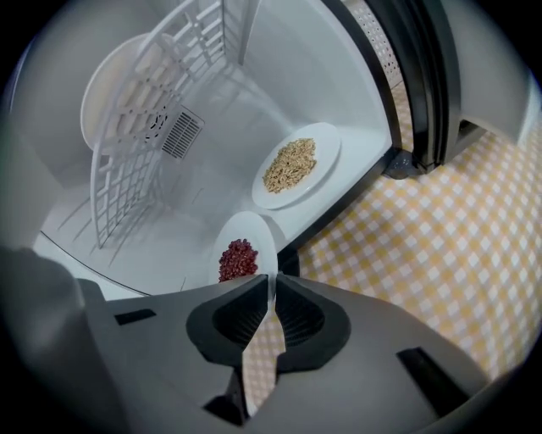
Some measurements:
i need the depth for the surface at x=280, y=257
0.151 m
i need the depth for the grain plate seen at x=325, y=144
0.136 m
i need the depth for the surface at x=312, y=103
0.141 m
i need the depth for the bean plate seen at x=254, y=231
0.153 m
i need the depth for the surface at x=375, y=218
0.123 m
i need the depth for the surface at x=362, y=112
0.091 m
